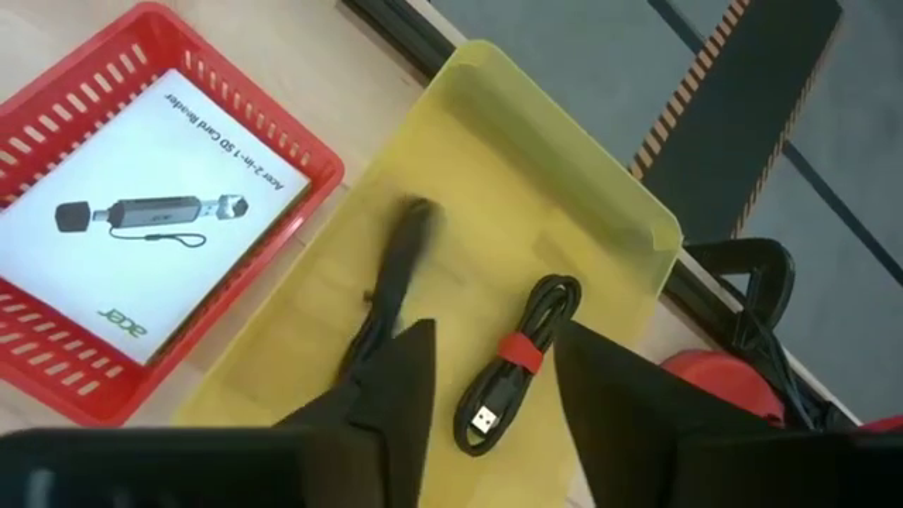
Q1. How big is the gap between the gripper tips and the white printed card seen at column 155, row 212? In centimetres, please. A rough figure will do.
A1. 19 centimetres

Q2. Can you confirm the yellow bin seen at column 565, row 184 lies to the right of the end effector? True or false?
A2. True

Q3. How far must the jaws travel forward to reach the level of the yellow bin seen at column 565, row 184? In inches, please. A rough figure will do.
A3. 9 inches

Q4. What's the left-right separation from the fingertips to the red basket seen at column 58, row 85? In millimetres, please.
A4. 176 millimetres to the left

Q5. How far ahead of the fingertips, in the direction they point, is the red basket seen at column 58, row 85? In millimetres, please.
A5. 106 millimetres

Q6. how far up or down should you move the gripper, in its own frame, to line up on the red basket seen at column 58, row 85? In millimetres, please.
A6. 56 millimetres up

